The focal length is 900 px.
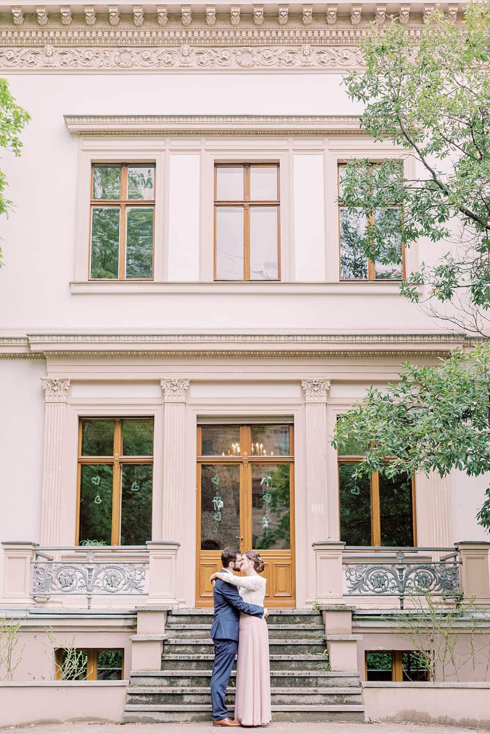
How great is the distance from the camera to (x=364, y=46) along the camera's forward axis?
39.0 ft

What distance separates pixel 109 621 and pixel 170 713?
2068mm

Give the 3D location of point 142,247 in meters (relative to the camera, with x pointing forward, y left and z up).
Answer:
(15.62, 1.78, 2.07)

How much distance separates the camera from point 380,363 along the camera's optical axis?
15.0 meters

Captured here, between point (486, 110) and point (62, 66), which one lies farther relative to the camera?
point (62, 66)

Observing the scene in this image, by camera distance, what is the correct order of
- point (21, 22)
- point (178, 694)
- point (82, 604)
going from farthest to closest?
point (21, 22)
point (82, 604)
point (178, 694)

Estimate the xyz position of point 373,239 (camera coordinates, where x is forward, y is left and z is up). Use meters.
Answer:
(12.70, -1.81, 1.80)

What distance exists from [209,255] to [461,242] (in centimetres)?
424

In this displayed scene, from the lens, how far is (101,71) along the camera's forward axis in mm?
16047

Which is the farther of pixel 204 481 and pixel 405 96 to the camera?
pixel 204 481

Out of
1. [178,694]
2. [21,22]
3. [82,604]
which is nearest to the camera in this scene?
[178,694]

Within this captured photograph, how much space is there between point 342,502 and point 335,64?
25.3 ft

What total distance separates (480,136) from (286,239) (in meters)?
4.72

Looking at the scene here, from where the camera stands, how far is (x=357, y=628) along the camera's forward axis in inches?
489

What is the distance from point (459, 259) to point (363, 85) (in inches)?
162

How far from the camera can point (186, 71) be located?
16.0 meters

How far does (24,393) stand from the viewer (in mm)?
15008

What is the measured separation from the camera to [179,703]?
35.5ft

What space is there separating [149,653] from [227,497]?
3.81m

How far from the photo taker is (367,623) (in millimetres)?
12367

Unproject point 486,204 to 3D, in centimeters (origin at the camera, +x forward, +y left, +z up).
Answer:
(1159, -310, 209)

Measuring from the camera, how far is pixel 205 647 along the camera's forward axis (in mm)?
11828
